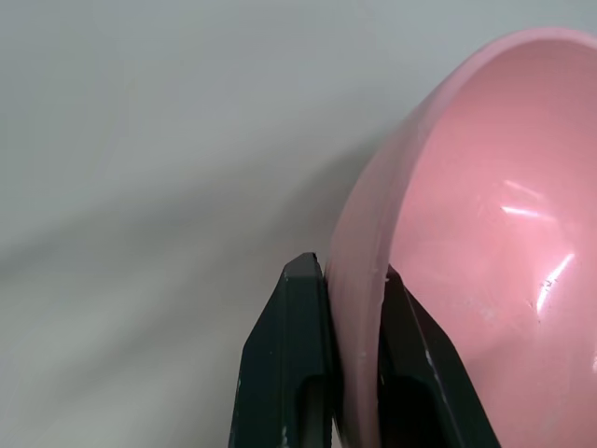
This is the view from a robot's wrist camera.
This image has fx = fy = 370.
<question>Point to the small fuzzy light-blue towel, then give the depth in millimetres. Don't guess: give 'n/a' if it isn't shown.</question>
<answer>n/a</answer>
<question>What's the camera's distance to point [450, 267]? Use a full sentence.</question>
<answer>Along the camera's viewing axis, point [450, 267] is 135 mm out.</answer>
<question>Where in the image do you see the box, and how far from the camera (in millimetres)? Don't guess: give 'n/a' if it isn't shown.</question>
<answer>n/a</answer>
<question>At which pixel can you see the pink bowl, and how far away, in millimetres? Don't guess: give 'n/a' if it isn't shown.</question>
<answer>[485, 253], 138 mm</answer>
